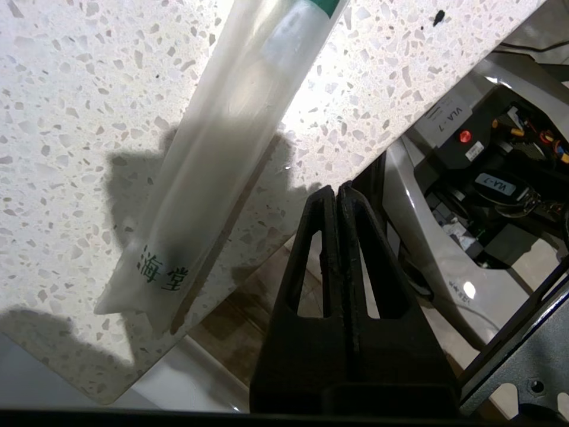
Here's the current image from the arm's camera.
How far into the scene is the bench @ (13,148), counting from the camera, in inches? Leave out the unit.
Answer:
5.8
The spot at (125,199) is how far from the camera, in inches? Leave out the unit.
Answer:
6.1
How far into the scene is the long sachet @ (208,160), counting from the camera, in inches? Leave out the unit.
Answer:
5.5
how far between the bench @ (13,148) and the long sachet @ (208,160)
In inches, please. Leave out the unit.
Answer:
2.9
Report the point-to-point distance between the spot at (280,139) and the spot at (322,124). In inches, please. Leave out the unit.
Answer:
0.7
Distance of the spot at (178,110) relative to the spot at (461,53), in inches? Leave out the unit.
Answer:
4.6
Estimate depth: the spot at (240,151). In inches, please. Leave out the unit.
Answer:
5.4
